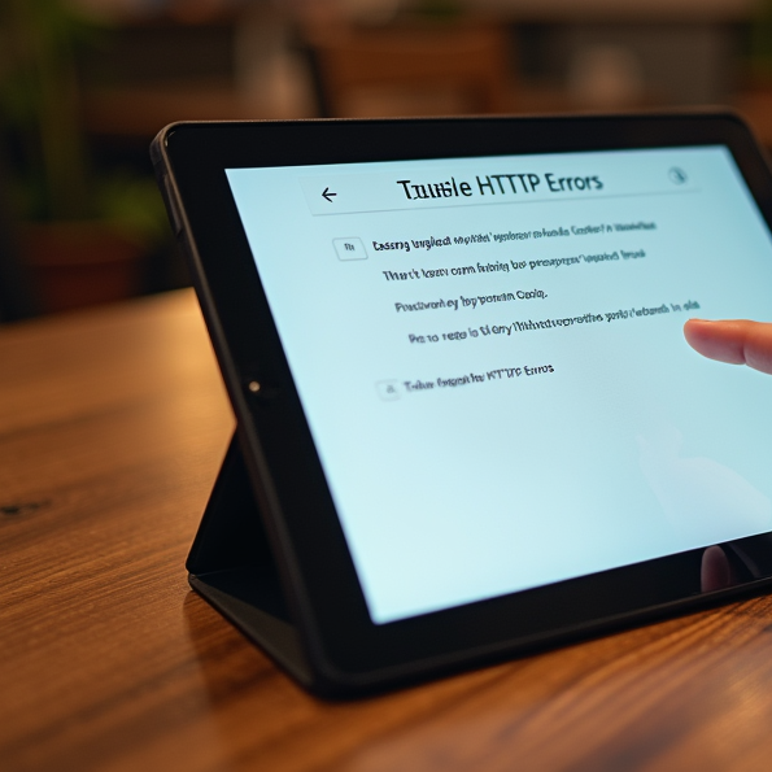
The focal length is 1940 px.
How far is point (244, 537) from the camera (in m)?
0.735
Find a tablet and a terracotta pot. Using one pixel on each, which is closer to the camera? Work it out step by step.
Tablet: at (488, 380), depth: about 71.2 cm
Terracotta pot: at (82, 264), depth: about 340.5 cm
Compare the depths: 71.2 < 340.5
Closer to the camera: tablet
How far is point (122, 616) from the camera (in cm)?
69.1
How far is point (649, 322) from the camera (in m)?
0.765
